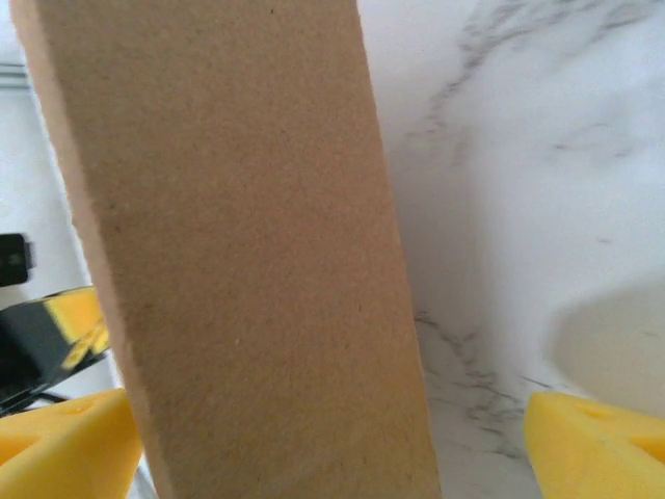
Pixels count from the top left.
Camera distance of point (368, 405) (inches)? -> 3.4 inches
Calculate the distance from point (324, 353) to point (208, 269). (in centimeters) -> 2.8 centimeters
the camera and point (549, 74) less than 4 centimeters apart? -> No
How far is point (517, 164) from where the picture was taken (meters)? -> 0.097 meters
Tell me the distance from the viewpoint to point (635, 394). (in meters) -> 0.089 meters
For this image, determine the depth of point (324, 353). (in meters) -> 0.080 meters
